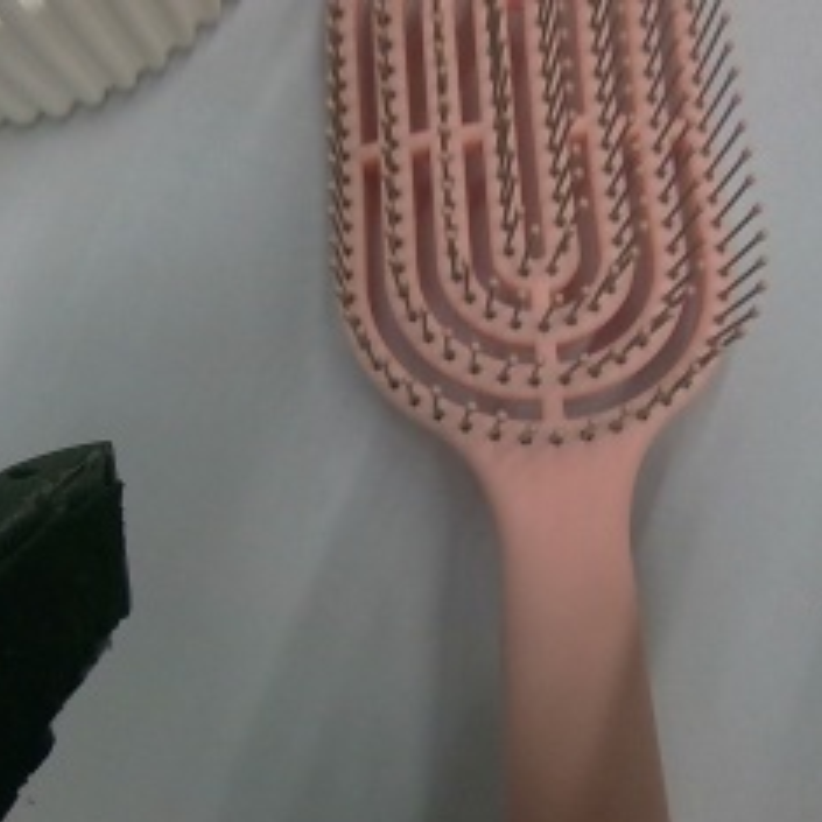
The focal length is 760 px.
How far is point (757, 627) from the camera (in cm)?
13.7
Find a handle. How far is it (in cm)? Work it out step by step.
Pixel: (585, 781)
Endpoints: (507, 652), (643, 643)
Apparent span = sqrt((643 - 507)**2 + (652 - 643)**2) = 136 px
True span ~ 2.1 cm
Distance from the camera = focal length * true span / apparent span = 760 * 2.1 / 136 = 11.7 cm
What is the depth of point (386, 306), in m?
0.14
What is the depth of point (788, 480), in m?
0.14
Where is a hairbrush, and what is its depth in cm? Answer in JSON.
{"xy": [550, 264], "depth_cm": 13.0}
